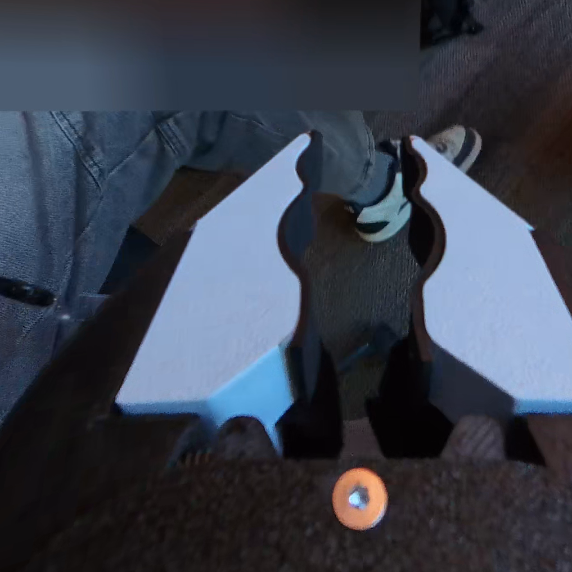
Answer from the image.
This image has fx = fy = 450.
Please compute the straight-line distance between the spot at column 302, row 126 and the spot at column 269, row 261. Measure in centimeters. Leave out the unit. -> 38.0
Say how far the spot at column 329, row 415 is from the spot at column 211, row 173. Measure in centimeters. Leave out the unit. -> 61.1
Tell me how far into the scene the spot at column 397, row 348 sits, measured from the camera. Measure in centimeters. Leave out the unit. -> 71.7
Of the spot at column 557, row 246 and the spot at column 329, row 415, which lies nearer to the camera? -> spot at column 557, row 246
